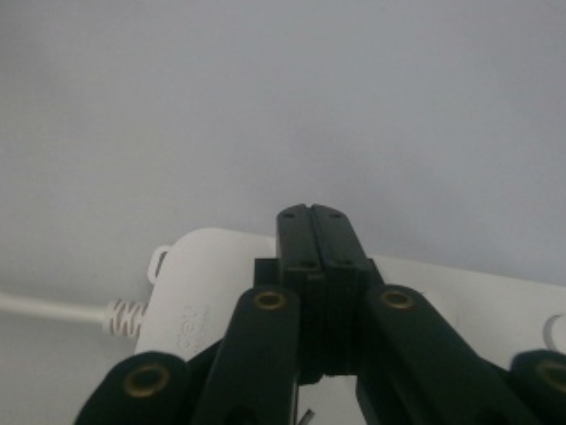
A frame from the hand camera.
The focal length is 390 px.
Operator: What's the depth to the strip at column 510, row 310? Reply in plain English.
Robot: The strip at column 510, row 310 has a depth from the camera of 12.5 cm.
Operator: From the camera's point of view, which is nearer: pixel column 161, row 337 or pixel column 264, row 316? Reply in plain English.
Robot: From the camera's viewpoint, the closer of pixel column 161, row 337 and pixel column 264, row 316 is pixel column 264, row 316.
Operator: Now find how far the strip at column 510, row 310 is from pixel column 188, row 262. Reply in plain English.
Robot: The distance from pixel column 188, row 262 to the strip at column 510, row 310 is 10.5 cm.
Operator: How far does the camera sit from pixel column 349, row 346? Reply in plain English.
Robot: Pixel column 349, row 346 sits 7.6 cm from the camera.
